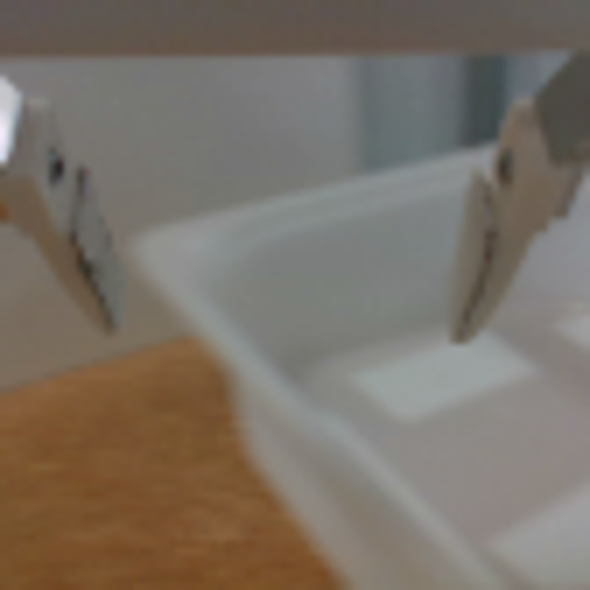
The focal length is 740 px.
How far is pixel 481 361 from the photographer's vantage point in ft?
1.39

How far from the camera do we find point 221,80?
0.43 metres

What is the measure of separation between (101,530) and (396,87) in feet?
2.44

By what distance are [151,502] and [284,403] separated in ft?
0.41

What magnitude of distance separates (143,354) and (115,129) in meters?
0.13

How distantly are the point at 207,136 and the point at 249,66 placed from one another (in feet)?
0.16

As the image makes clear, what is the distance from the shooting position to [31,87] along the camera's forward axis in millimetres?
379

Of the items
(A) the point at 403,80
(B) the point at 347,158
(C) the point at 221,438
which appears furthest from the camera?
(A) the point at 403,80

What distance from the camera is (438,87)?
0.95 m

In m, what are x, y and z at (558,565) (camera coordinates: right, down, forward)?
(0.103, 0.108, 0.299)

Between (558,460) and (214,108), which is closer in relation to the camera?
(558,460)

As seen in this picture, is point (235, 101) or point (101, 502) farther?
point (235, 101)

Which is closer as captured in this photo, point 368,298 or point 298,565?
point 298,565

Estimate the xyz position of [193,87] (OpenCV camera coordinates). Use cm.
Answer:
(-6.2, -11.8, 42.0)

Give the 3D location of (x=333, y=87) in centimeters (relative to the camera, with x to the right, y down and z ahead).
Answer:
(2.0, -13.0, 46.3)

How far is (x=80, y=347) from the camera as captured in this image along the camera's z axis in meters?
0.43

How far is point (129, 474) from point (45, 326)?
4.31 inches

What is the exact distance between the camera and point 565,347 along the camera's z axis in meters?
0.43

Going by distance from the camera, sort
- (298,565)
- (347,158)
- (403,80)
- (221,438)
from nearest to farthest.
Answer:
1. (298,565)
2. (221,438)
3. (347,158)
4. (403,80)

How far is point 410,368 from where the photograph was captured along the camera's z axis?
1.377ft

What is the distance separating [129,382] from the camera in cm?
42.5

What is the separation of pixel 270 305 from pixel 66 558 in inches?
6.23

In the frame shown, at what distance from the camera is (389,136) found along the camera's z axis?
3.174 feet
